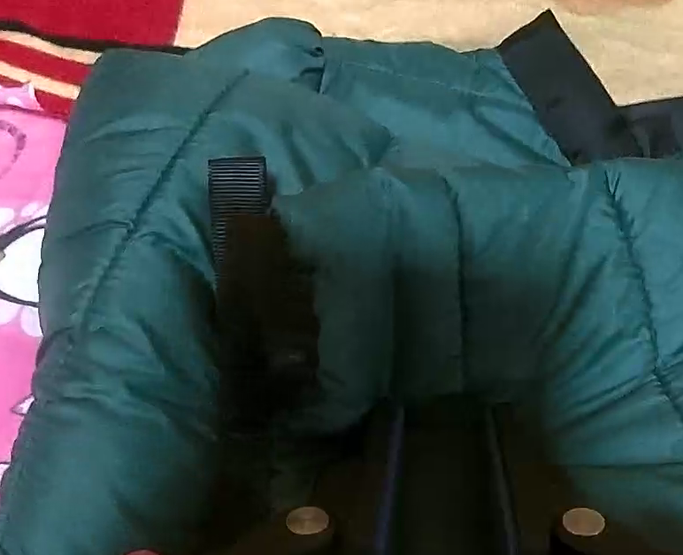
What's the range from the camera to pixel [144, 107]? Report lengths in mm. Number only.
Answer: 145
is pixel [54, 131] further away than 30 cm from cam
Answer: No
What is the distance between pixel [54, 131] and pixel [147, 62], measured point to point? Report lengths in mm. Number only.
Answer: 103
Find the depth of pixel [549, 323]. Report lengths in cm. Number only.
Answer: 12.6
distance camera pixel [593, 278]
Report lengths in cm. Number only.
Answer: 12.6
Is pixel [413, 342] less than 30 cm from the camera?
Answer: Yes
